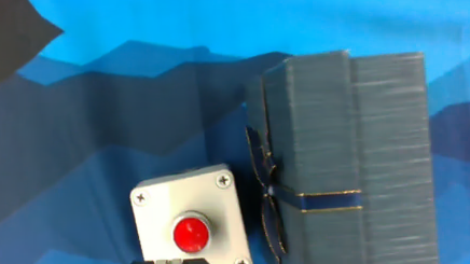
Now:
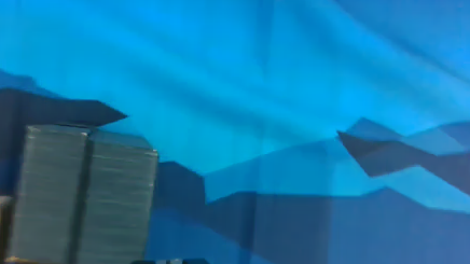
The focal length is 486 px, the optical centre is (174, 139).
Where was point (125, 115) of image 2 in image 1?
hidden
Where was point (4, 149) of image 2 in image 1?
[194, 122]
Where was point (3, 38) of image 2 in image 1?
[168, 15]
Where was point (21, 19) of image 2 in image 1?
out of view
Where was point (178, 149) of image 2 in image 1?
hidden
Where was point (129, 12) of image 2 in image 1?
out of view
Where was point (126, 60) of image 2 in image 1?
[292, 4]
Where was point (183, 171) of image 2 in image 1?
hidden
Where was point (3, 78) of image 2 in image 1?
[177, 54]
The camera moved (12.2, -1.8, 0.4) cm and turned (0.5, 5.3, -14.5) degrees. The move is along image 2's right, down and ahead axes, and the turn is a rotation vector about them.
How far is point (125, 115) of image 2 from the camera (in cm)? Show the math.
Match in image 1: hidden, so can't triangulate
Depth by eye ~ 40.1 cm
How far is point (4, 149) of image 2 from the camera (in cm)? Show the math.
Match in image 1: (194, 122)
Lens distortion: small
Without the rotation = (194, 122) rotated by (-0.5, -5.3, 14.5) degrees = (153, 126)
Parallax in x = 153 - 4 = 149 px
Pixels from centre = 153 - 174 = -21 px
Depth = (focal length * move right - pixels from centre * move ahead) / parallax = (486 * 12.2 - (-21) * 0.4) / 149 = (5929.2 - (-8.4)) / 149 = 5937.6 / 149 = 39.8 cm
